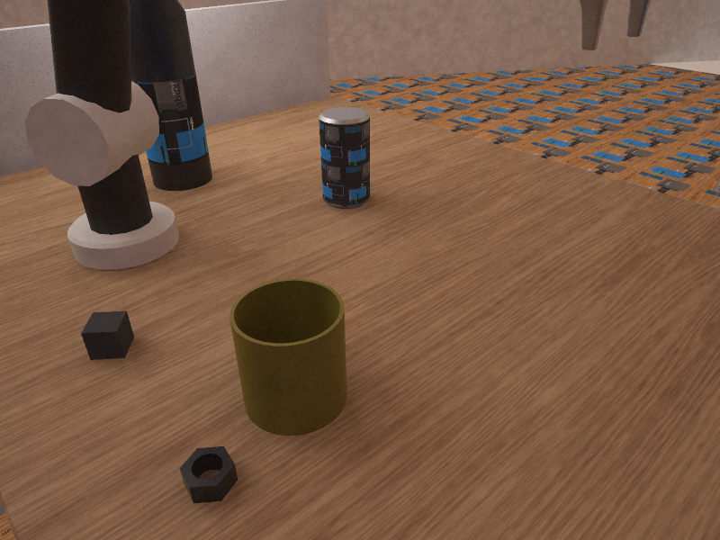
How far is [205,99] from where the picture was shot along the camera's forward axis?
1068 mm

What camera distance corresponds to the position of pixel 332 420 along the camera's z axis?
428mm

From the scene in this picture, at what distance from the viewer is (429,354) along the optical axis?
0.494 m

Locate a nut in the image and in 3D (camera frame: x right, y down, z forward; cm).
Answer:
[204, 464], at (-10.9, 13.7, 38.6)

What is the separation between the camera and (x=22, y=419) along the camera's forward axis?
43.3 centimetres

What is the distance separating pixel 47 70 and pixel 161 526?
79.5 cm

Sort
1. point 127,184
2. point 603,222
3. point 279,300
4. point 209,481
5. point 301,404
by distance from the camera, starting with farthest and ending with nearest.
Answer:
point 603,222, point 127,184, point 279,300, point 301,404, point 209,481

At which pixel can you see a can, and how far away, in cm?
[345,157], 70.6 cm

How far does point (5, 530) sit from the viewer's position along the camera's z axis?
1010 mm

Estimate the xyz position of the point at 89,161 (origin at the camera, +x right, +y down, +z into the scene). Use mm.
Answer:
(-273, -110, 556)

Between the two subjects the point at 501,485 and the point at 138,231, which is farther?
the point at 138,231

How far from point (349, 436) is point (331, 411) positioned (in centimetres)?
2.3

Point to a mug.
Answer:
(293,371)

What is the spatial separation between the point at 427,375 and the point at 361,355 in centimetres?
6.3

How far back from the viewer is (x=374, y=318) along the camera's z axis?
0.540 meters

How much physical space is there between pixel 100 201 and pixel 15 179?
0.362 meters

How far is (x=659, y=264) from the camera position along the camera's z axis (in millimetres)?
619

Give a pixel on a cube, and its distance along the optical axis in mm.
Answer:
(108, 335), 480 mm

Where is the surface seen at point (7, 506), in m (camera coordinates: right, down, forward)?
(-0.236, 0.158, 0.369)

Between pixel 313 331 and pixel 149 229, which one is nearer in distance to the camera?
pixel 313 331

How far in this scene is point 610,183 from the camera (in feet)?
2.666
